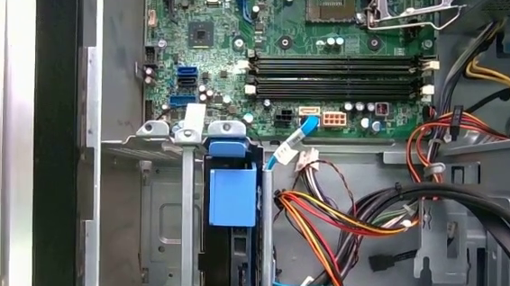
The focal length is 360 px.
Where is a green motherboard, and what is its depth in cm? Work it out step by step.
Position in the image: (263, 49)
Edge pixels: (146, 49), (434, 49)
Size in the image = 434 − 146 = 288 px
Real size ≈ 24.2 cm
Distance = focal length × real size / size in the image = 360 × 24.2 / 288 = 30.2 cm
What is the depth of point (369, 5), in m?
0.29
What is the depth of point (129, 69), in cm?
27.4
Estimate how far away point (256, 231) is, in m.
0.17
